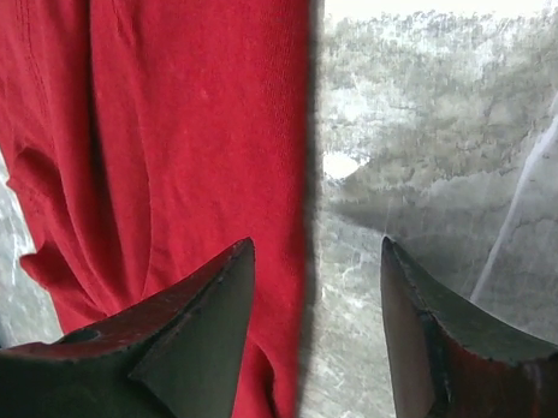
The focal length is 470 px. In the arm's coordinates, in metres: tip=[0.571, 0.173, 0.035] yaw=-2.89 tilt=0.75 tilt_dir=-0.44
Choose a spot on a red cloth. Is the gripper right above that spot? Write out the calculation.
Red cloth: at (135, 39)
Going straight down, the gripper lands at: (341, 234)
Gap right in the picture: about -0.080 m
Gap up in the picture: about 0.060 m
Picture right, in the arm's axes = (cos(yaw), sin(yaw)) = (cos(-2.89), sin(-2.89)) = (-0.969, -0.249)
Picture up, in the arm's axes = (-sin(yaw), cos(yaw)) = (0.249, -0.969)
Move = gap right * picture right + gap up * picture up = -0.080 * (-0.969, -0.249) + 0.060 * (0.249, -0.969) = (0.092, -0.038) m
New position = tip + move = (0.571, 0.173) + (0.092, -0.038) = (0.663, 0.135) m
Length of the move = sqrt(0.092^2 + (-0.038)^2) = 0.100 m
Lined up (within 0.02 m)? 0.100 >= 0.02, so no
